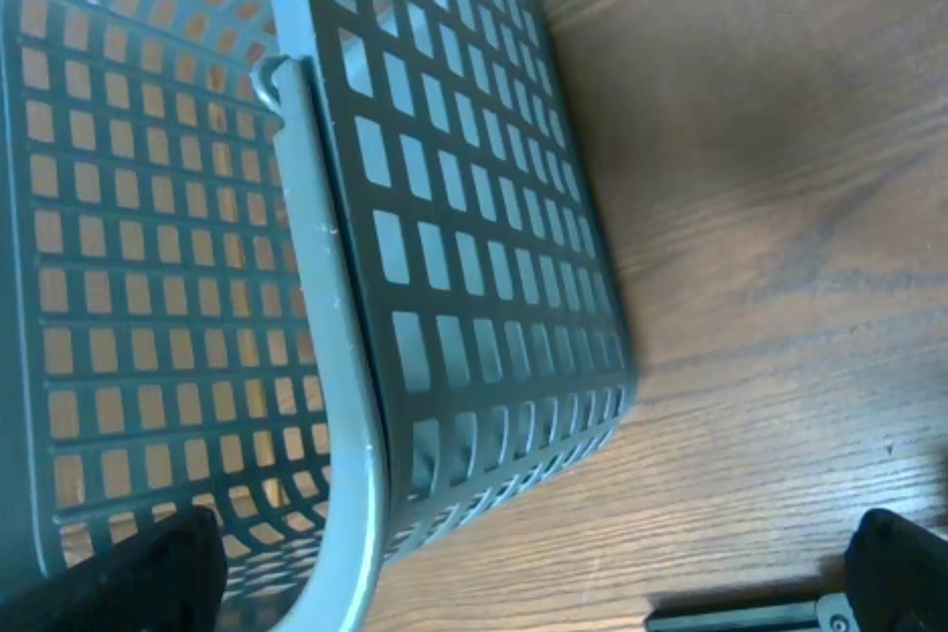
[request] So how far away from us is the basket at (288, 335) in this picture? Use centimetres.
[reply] 42.5 cm
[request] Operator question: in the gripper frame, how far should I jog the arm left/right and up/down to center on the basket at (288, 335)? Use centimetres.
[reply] 15.6 cm to the left, then 12.8 cm down
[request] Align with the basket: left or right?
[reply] left
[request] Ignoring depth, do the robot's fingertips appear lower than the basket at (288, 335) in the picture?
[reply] yes
